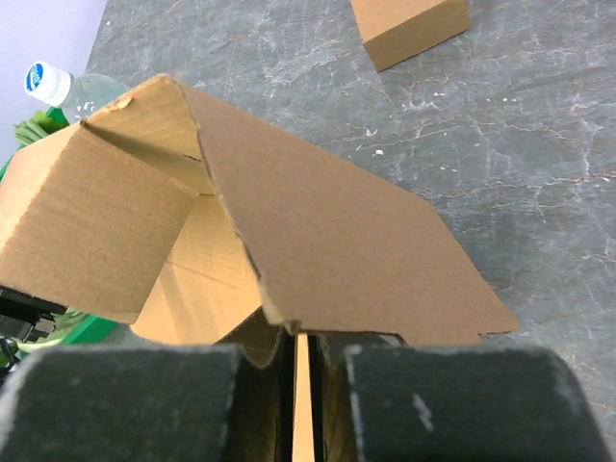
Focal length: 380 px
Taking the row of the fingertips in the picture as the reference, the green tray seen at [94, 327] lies below it.
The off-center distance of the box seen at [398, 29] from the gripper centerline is 3.5 inches right.
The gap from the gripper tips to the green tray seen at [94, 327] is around 16.7 inches.
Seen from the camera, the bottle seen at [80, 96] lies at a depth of 12.7 inches.
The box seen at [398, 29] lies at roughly 13.1 inches from the camera.
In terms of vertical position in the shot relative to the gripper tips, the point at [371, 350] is further down.
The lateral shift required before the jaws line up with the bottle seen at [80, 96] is 7.5 inches left.
